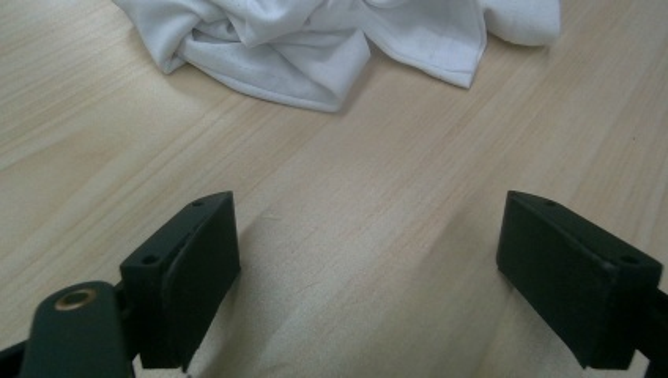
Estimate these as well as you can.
Operator: camera to the point at (460, 339) longer than camera to the garment at (331, 48)?
Robot: No.
Operator: Is the point at (490, 323) at a shallower depth than the point at (347, 16)?
Robot: Yes.
Operator: Would you say the point at (82, 194) sits under 2 in away from the camera?
Robot: No.
Operator: Any idea how far the point at (347, 16) is from the garment at (331, 48), in inches?
Robot: About 0.7 in.
Operator: Depth reading at the point at (590, 207), in inches?
Robot: About 4.5 in.
Operator: From where this photo was taken, how far away is the point at (265, 139), in inches?
Robot: About 5.0 in.
Operator: How far does the point at (460, 339) sit from the point at (590, 207), in inches?
Robot: About 2.6 in.
Operator: Tell me the distance between the camera and the point at (271, 103). Measure in inches.
Robot: About 5.4 in.
